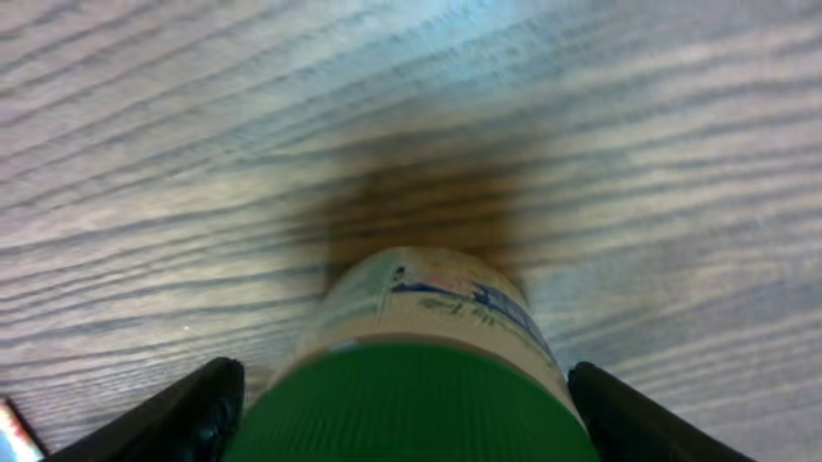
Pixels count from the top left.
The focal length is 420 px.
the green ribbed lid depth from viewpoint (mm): 61
